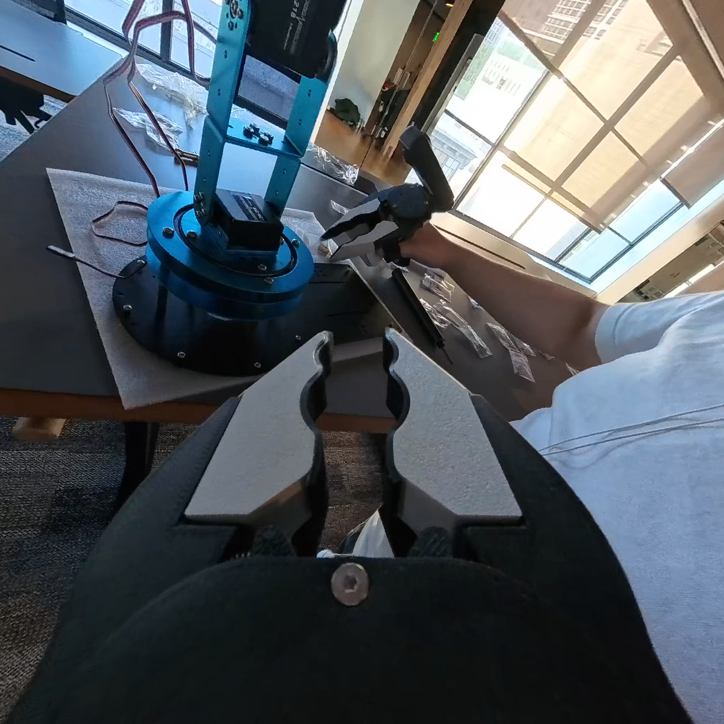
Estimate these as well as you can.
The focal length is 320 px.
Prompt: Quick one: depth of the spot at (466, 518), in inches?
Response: around 2.5 in

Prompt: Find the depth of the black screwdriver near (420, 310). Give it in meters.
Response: around 0.464 m

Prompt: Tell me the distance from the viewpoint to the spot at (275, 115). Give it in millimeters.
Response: around 2128 mm

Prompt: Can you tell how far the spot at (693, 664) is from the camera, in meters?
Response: around 0.144 m

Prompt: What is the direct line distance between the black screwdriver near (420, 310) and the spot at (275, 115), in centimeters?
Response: around 238.2 cm

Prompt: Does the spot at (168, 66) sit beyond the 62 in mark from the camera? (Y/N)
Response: Y

